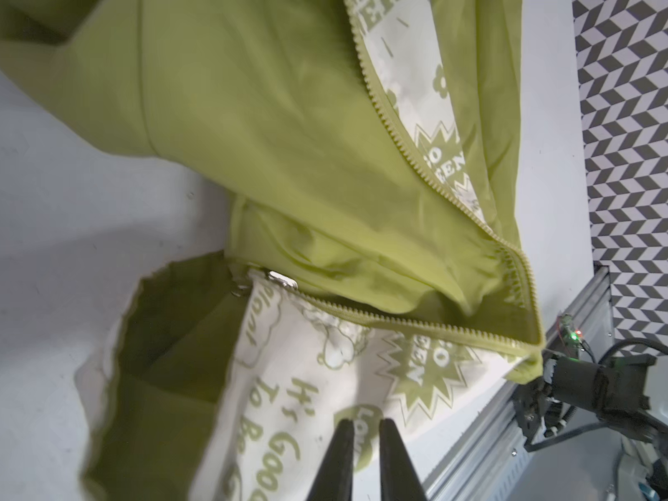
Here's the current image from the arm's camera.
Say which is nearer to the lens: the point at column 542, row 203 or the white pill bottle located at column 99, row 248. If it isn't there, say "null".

null

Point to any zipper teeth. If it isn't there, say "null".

column 402, row 147

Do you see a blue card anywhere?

No

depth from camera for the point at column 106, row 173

154 millimetres

